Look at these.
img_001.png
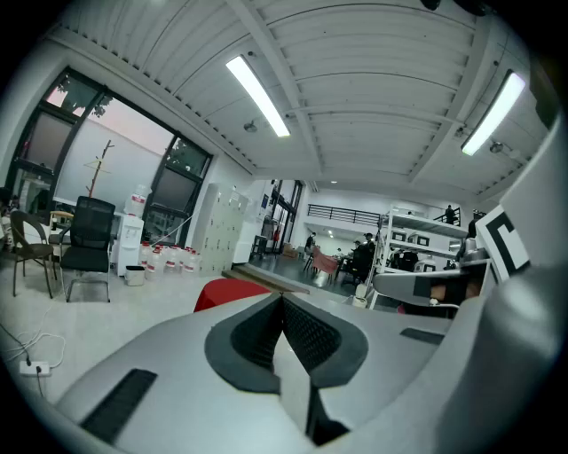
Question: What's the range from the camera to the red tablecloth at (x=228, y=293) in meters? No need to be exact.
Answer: 0.8

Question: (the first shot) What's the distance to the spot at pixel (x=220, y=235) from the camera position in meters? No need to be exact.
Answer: 2.5

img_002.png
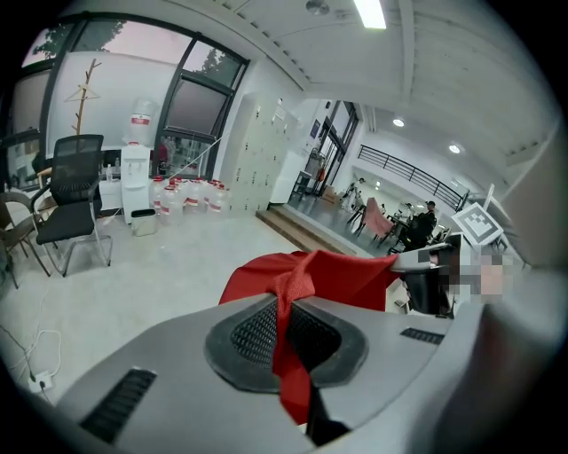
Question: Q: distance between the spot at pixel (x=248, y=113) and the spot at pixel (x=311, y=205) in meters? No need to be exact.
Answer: 2.7

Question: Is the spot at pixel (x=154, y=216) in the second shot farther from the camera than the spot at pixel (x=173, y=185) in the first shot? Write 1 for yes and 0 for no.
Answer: 0

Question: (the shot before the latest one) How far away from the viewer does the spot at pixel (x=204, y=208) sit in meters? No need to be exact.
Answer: 2.4

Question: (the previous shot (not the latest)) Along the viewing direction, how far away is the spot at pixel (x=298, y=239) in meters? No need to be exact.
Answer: 5.2

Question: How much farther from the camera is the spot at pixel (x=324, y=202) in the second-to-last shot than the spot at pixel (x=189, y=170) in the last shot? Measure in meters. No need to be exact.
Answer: 3.5

